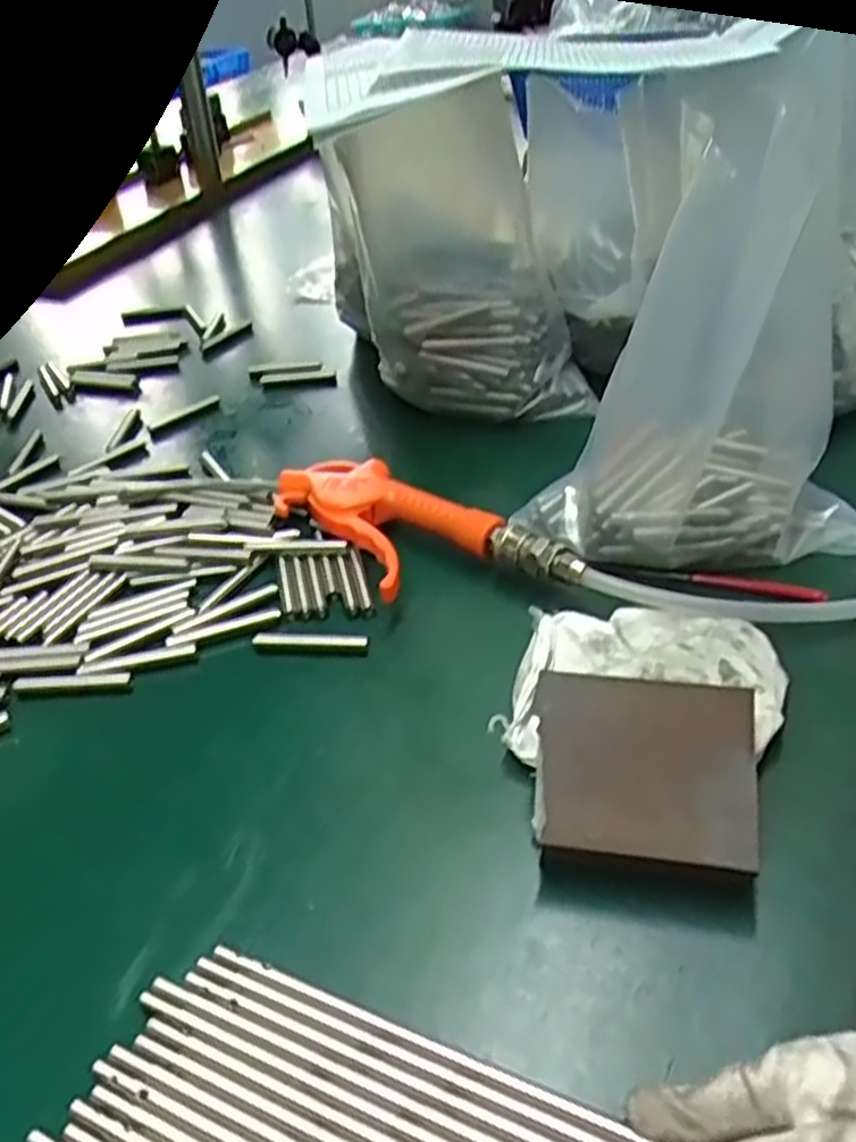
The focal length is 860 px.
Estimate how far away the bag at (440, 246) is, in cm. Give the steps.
Edges: (436, 81), (535, 420)
True span: about 21.4 cm
Apparent span = sqrt((535 - 436)^2 + (420 - 81)^2) = 353 px
Distance = focal length * true span / apparent span = 860 * 21.4 / 353 = 52.1 cm
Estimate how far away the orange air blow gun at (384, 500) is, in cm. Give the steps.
Edges: (315, 463), (571, 582)
True span: about 15.1 cm
Apparent span = sqrt((571 - 315)^2 + (582 - 463)^2) = 282 px
Distance = focal length * true span / apparent span = 860 * 15.1 / 282 = 46.0 cm
